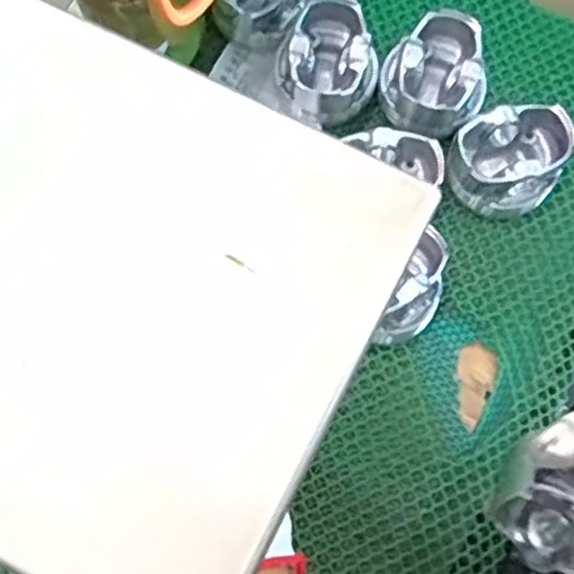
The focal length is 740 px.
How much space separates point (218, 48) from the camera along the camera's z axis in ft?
1.961

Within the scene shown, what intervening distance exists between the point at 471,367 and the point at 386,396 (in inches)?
2.65

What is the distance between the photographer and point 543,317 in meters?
0.552

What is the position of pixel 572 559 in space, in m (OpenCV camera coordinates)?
(0.164, 0.157, 0.417)

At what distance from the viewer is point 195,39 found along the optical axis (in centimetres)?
59.1

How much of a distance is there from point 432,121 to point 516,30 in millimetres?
125

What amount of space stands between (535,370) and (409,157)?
7.14 inches

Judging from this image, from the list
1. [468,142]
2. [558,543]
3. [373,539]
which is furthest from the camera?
[468,142]

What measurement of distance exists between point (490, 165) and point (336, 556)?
0.311 meters

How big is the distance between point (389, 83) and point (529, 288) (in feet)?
0.610

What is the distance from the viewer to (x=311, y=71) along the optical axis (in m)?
0.577

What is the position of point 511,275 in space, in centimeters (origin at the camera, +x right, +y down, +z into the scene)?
(16.7, -0.7, 55.4)

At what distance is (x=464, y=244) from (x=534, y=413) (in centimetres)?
13.5

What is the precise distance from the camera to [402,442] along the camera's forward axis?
0.510 meters

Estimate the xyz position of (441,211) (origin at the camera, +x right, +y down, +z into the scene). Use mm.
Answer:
(117, -57, 569)

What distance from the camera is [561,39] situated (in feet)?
2.005

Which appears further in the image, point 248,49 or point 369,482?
point 248,49

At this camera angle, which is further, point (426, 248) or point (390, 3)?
point (390, 3)

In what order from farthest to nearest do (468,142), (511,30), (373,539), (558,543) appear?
1. (511,30)
2. (468,142)
3. (373,539)
4. (558,543)

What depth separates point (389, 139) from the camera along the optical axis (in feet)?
1.760

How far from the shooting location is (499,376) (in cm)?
53.4

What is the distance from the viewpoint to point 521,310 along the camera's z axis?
547mm

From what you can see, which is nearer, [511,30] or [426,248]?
[426,248]
